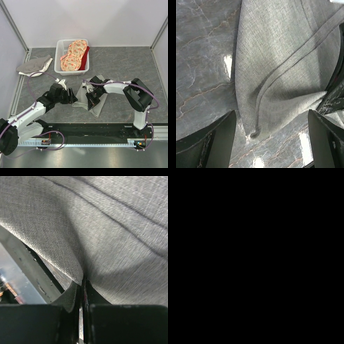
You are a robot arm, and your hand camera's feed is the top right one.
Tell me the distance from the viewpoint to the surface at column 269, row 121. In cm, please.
21.0
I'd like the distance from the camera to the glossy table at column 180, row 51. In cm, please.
17.1
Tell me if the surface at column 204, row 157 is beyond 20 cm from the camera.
No
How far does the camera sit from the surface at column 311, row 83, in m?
0.241
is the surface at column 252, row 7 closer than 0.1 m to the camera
No
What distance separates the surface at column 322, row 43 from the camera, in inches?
9.6
